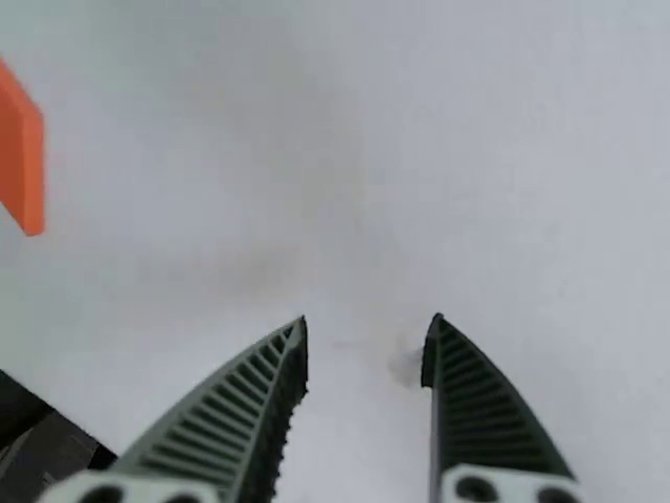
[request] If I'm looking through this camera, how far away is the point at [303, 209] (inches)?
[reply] 7.1
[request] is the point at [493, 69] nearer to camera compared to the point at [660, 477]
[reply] Yes.
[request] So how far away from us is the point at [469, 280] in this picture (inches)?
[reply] 6.9
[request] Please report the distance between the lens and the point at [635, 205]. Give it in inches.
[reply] 6.4
